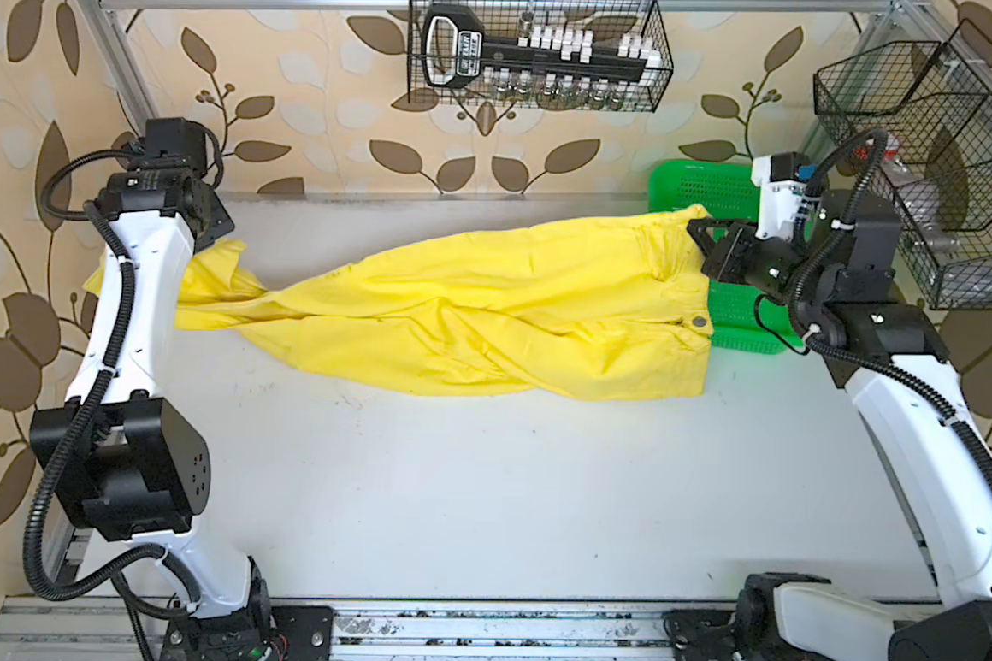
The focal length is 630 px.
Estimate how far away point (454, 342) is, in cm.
96.2
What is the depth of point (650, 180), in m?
1.169
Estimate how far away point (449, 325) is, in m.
0.967
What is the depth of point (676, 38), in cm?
101.0
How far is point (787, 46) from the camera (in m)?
1.011
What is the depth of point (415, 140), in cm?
115.1
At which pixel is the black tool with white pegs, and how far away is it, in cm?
(457, 50), 85.7 cm
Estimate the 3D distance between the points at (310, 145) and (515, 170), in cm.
39.5
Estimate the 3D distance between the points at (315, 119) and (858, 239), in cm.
86.0
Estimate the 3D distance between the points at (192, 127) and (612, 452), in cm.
71.2
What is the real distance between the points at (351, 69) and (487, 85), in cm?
25.6
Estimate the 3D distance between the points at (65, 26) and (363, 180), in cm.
53.7
